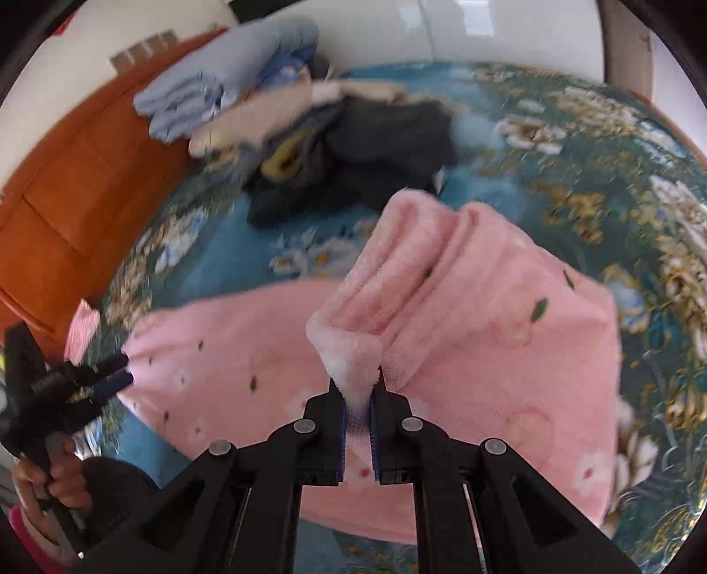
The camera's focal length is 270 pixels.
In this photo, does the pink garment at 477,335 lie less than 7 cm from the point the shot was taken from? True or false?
False.
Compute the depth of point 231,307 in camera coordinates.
30.7 cm from the camera.
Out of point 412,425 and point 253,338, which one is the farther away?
point 253,338
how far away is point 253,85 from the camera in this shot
Close to 61.7 cm.
